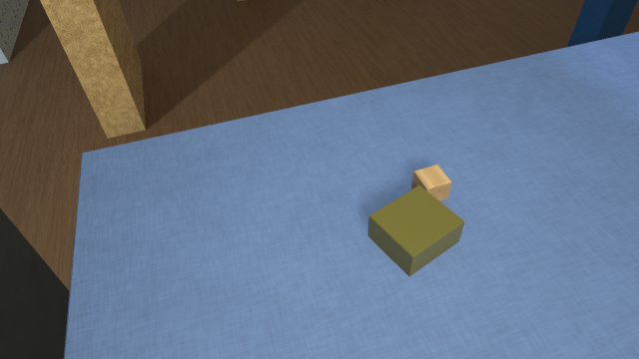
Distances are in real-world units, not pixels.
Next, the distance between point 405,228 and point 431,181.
about 74mm
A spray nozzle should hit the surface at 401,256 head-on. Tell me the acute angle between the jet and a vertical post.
about 90°
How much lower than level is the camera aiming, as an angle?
about 46°
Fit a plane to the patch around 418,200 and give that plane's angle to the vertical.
about 90°
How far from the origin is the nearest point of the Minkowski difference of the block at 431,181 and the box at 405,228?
about 6mm
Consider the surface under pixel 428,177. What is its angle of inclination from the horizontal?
about 0°
